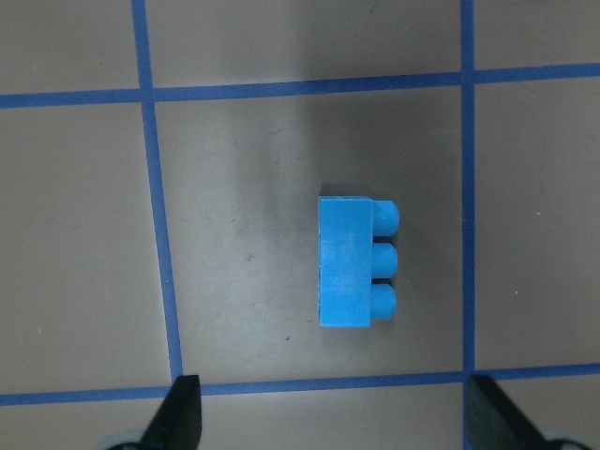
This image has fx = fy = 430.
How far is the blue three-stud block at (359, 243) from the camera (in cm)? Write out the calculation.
Real size ≈ 9.5 cm
Edges: (359, 197), (359, 326)
Size in the image = 326 − 197 = 129 px
Distance from the camera = focal length × real size / size in the image = 430 × 9.5 / 129 = 31.7 cm
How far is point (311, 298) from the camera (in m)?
0.352
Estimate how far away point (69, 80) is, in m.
0.324
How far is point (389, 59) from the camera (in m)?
0.323
